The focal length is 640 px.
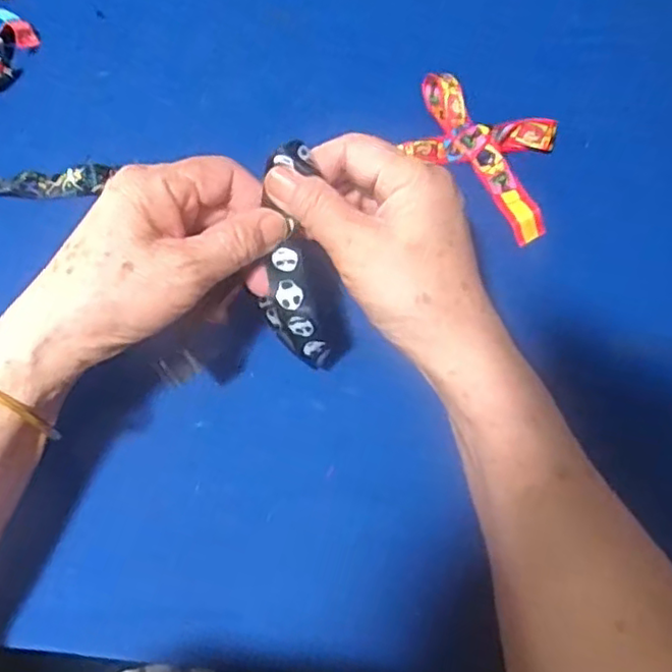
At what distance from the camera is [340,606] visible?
0.353 m

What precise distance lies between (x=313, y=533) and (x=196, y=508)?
0.226ft

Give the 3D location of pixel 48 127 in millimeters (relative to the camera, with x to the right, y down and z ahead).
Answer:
(-203, -147, 452)

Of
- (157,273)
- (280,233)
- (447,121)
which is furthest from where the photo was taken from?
(447,121)

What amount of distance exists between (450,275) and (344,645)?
0.687 feet

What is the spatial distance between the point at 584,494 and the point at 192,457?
0.215 meters

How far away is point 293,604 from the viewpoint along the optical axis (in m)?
0.354

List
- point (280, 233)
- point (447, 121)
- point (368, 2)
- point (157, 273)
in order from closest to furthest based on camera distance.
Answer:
point (157, 273) → point (280, 233) → point (447, 121) → point (368, 2)

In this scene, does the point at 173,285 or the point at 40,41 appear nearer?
the point at 173,285

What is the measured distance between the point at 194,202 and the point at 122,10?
0.281 meters

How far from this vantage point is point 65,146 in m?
0.447

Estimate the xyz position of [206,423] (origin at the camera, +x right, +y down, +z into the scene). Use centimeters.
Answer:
(-7.7, 5.2, 38.0)

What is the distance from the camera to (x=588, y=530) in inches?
11.12

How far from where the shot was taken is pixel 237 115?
0.457 m

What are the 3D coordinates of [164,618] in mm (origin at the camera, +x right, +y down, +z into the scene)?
(-95, 156, 352)

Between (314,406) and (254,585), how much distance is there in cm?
10.6

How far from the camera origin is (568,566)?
285 mm

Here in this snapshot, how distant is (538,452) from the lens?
286 mm

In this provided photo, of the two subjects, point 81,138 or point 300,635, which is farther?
point 81,138

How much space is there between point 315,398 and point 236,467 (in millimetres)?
61

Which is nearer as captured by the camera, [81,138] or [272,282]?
[272,282]

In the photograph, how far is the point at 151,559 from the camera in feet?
1.183

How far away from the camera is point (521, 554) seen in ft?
0.984
